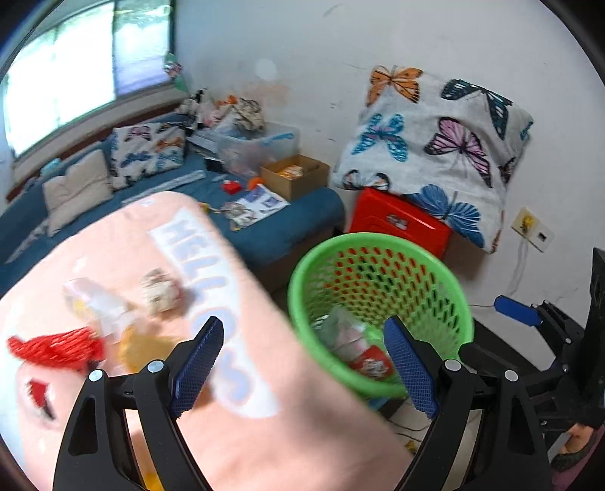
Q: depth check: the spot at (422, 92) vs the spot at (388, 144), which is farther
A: The spot at (388, 144).
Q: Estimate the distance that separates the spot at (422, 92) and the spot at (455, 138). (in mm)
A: Approx. 161 millimetres.
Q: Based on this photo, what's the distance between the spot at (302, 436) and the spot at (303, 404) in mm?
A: Approx. 34 millimetres.
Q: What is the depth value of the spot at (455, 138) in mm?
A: Approx. 450 millimetres.
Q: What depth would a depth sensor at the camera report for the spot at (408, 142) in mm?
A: Approx. 549 millimetres.
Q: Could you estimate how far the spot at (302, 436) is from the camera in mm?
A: Approx. 170 millimetres.
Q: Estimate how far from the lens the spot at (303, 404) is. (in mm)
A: Approx. 195 millimetres.
